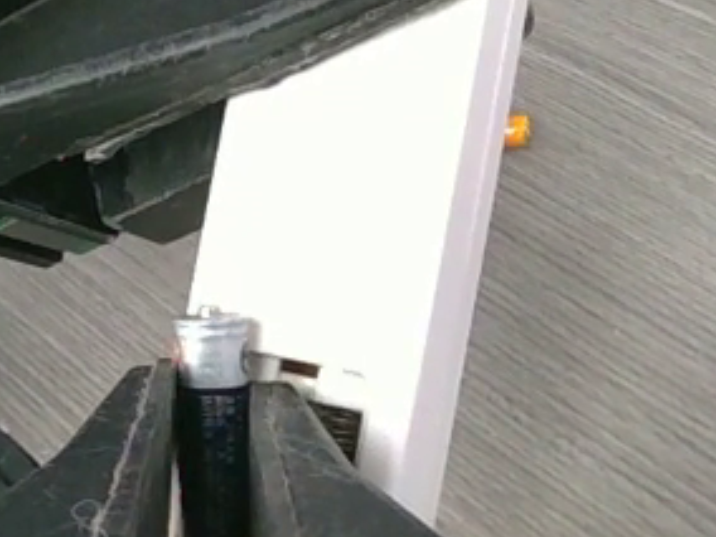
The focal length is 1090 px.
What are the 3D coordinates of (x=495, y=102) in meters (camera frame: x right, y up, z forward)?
(0.017, 0.022, 0.146)

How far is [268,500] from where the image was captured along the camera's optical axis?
0.11m

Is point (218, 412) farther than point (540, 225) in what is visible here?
No

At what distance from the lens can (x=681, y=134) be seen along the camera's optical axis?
1.210 feet

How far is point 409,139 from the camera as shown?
14.1 cm

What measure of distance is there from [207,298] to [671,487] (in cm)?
22.7

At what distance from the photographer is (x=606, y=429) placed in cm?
34.5

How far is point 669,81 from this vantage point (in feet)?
1.23

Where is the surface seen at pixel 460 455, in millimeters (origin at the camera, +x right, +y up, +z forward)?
(31, -59, 353)

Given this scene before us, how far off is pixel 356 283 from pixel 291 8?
36mm

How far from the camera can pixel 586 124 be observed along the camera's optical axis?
378 mm

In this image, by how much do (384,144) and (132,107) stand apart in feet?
0.12

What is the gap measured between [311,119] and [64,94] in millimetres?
33

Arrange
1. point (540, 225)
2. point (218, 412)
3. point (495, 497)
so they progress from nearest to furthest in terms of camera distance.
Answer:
point (218, 412), point (495, 497), point (540, 225)

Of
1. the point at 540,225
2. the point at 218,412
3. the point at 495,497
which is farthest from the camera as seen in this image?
the point at 540,225

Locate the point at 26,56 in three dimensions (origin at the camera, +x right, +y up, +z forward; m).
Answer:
(-0.049, 0.031, 0.155)

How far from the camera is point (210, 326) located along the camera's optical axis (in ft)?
0.44

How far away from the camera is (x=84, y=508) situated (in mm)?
94

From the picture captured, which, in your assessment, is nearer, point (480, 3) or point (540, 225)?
point (480, 3)

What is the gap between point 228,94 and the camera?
5.90 inches

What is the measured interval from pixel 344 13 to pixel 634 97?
25.7 centimetres

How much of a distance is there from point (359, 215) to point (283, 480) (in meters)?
0.05
